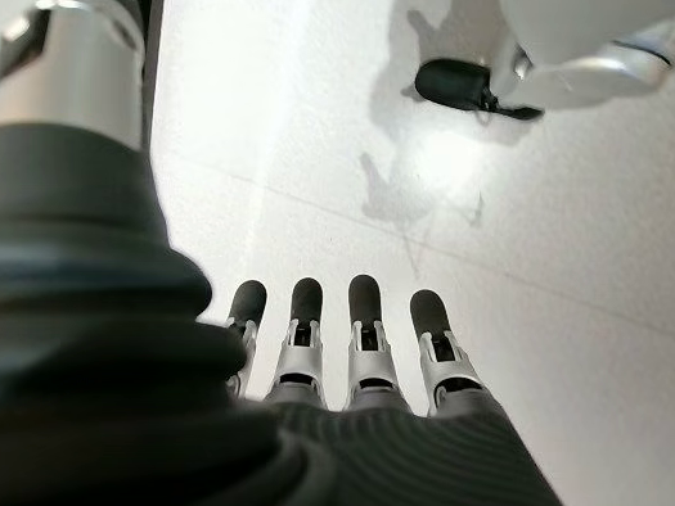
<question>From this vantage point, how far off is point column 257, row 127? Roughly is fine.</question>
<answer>about 66 cm</answer>
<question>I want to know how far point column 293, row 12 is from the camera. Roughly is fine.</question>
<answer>about 59 cm</answer>
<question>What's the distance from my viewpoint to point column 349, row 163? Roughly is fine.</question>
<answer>about 65 cm</answer>
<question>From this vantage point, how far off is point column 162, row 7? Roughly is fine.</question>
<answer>about 63 cm</answer>
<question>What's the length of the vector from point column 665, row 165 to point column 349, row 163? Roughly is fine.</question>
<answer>about 43 cm</answer>
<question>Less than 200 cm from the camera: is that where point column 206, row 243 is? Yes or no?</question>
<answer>yes</answer>
